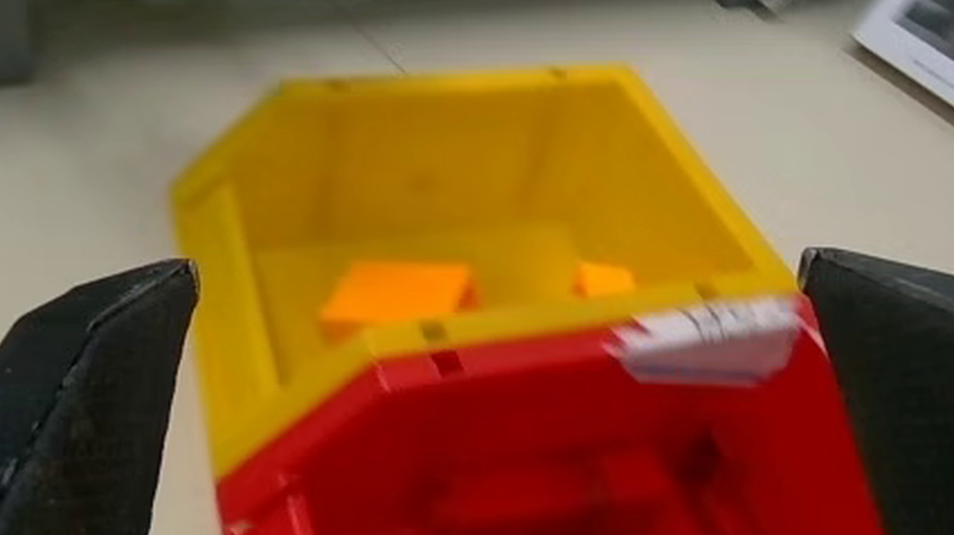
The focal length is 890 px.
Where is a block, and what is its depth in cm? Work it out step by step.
Pixel: (381, 293)
Endpoints: (325, 306), (471, 272)
Size in pixels = sqrt((471 - 325)^2 + (306 - 272)^2) = 150 px
Physical size: about 5.3 cm
Distance = focal length * physical size / size in pixels = 890 * 5.3 / 150 = 31.4 cm
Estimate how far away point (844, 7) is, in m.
0.616
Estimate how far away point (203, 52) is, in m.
0.431
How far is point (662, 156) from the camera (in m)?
0.316
